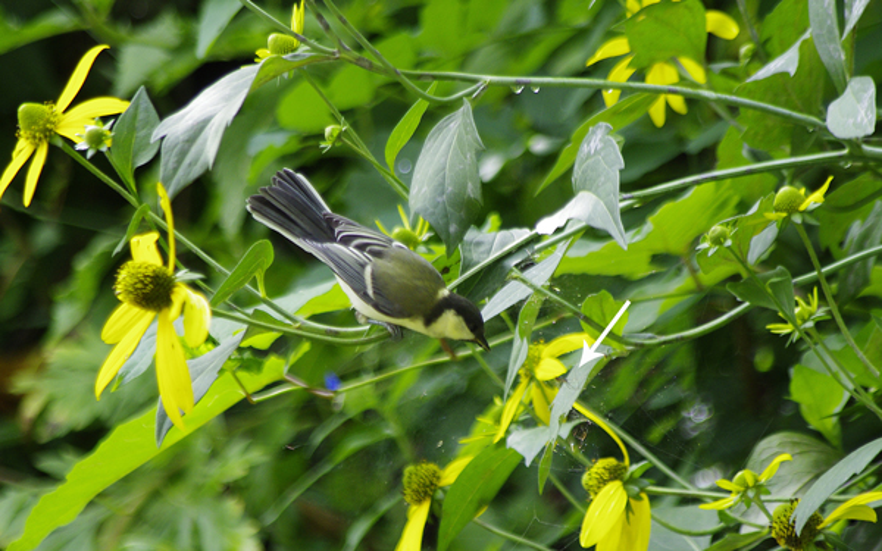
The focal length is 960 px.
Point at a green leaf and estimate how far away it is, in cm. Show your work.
Pixel: (449, 177)
Endpoints: (447, 254), (463, 100)
Span in the image = √((463 - 447)² + (254 - 100)²) = 155 px
Physical span ≈ 6.8 cm
Depth = focal length · physical span / span in the image = 960 · 6.8 / 155 = 42.1 cm
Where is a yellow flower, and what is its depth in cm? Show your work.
Pixel: (149, 304)
Endpoints: (158, 184), (178, 425)
Span in the image = √((178 - 158)² + (425 - 184)²) = 242 px
Physical span ≈ 10.6 cm
Depth = focal length · physical span / span in the image = 960 · 10.6 / 242 = 42.0 cm
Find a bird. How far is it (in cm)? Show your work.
Pixel: (368, 266)
Endpoints: (259, 190), (488, 348)
Span in the image = √((488 - 259)² + (348 - 190)²) = 278 px
Physical span ≈ 14.6 cm
Depth = focal length · physical span / span in the image = 960 · 14.6 / 278 = 50.4 cm
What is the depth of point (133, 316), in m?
0.433
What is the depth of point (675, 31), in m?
0.517
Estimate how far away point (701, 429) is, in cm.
50.9
